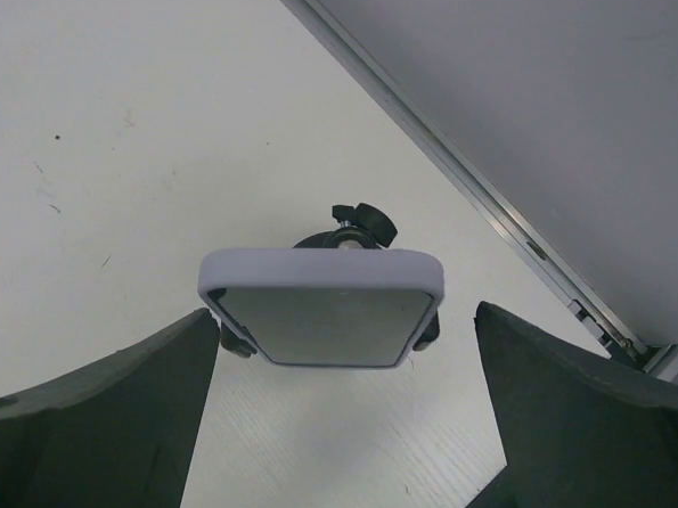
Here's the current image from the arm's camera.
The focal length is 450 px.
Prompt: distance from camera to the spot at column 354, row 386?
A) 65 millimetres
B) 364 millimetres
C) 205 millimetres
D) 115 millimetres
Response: B

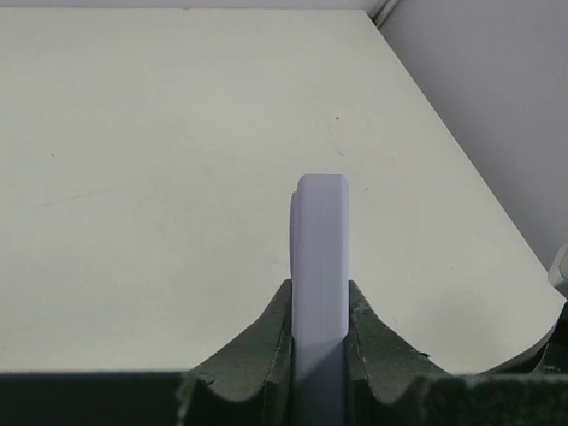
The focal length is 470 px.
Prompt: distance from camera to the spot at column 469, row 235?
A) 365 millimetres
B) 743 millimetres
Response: B

